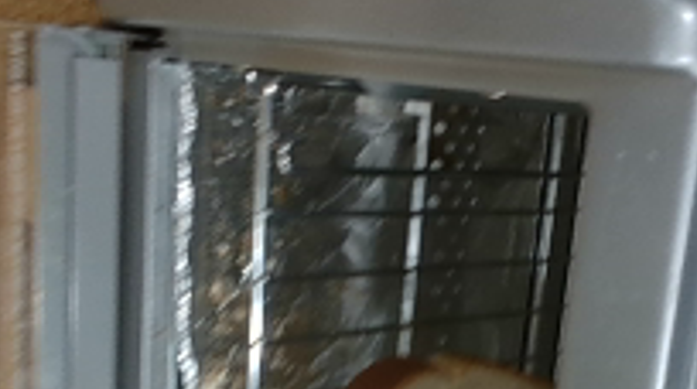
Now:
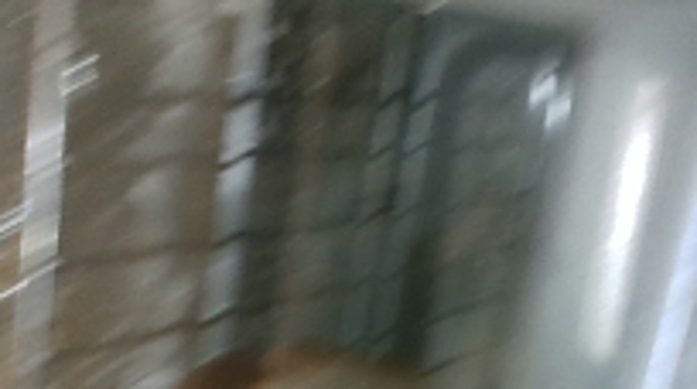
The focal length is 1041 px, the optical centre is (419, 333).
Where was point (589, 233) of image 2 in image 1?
[607, 241]
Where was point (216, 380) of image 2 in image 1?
[395, 370]
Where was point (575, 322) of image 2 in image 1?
[601, 303]
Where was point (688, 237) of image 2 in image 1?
[674, 242]
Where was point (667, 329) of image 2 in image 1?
[664, 307]
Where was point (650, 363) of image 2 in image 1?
[654, 331]
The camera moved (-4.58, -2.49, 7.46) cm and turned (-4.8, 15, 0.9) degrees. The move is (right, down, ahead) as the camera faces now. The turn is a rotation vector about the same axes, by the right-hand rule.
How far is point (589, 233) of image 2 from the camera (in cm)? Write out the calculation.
In image 1: (607, 241)
Lens distortion: small
Without the rotation = (607, 241) rotated by (4.8, -15, -0.9) degrees = (331, 153)
Disparity in x = 331 - 589 = -258 px
Pixels from centre = 331 - 419 = -88 px
Depth = (focal length · move right - pixels from centre · move ahead) / disparity = (1041 · (-4.58) - (-88) · 7.46) / (-258) = (-4767.78 - (-656.48)) / (-258) = -4111.3 / (-258) = 15.9 cm
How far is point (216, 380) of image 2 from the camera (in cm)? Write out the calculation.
In image 1: (395, 370)
Lens distortion: small
Without the rotation = (395, 370) rotated by (4.8, -15, -0.9) degrees = (114, 285)
Disparity in x = 114 - 216 = -102 px
Pixels from centre = 114 - 419 = -305 px
Depth = (focal length · move right - pixels from centre · move ahead) / disparity = (1041 · (-4.58) - (-305) · 7.46) / (-102) = (-4767.78 - (-2275.3)) / (-102) = -2492.48 / (-102) = 24.4 cm
